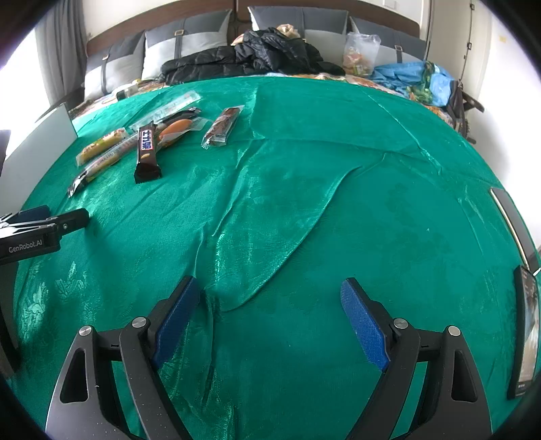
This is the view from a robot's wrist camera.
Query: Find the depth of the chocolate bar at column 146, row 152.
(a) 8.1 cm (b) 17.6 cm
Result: b
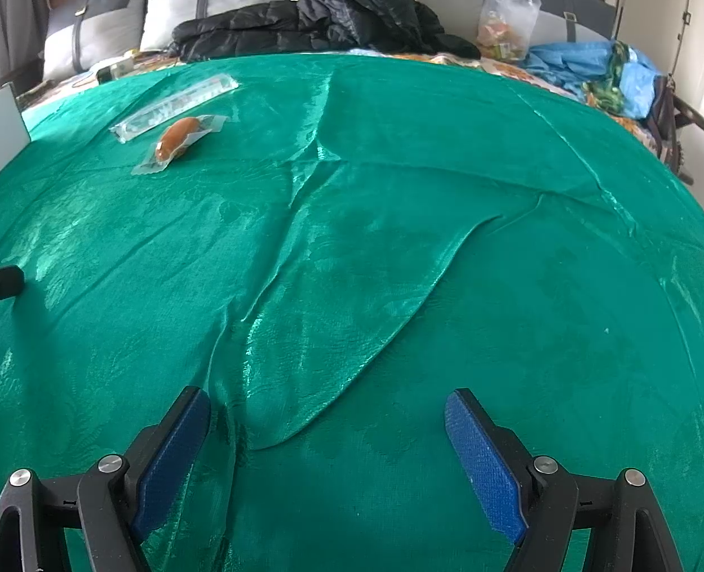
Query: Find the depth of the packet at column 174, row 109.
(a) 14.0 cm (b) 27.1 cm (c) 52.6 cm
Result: b
